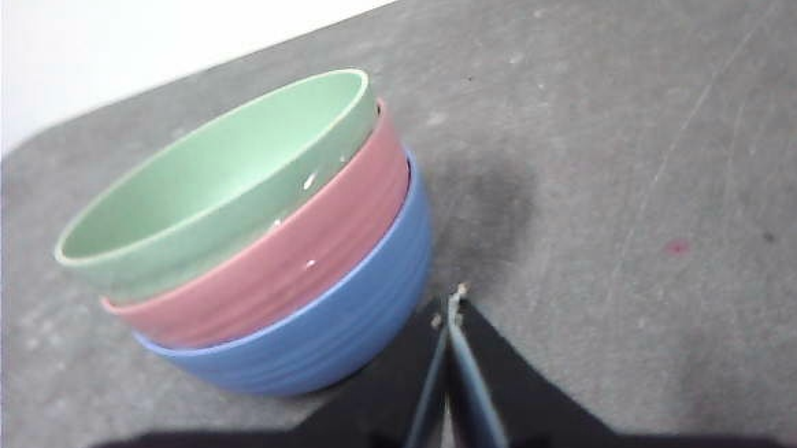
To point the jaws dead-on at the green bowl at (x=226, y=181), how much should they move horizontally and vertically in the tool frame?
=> Left 125 millimeters / down 48 millimeters
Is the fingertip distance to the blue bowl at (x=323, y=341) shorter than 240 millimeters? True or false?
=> True
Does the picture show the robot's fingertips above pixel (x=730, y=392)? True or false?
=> True
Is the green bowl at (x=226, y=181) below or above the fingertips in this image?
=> Above
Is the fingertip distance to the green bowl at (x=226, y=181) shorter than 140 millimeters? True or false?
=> False
